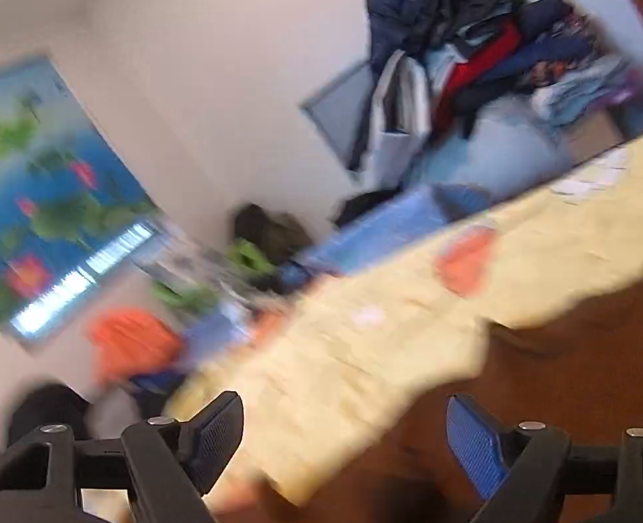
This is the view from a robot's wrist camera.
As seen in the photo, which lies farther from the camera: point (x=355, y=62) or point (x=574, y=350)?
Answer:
point (x=355, y=62)
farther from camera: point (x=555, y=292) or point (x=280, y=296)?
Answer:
point (x=280, y=296)
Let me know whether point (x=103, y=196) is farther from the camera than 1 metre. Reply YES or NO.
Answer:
YES
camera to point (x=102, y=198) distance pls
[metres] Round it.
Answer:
2.6
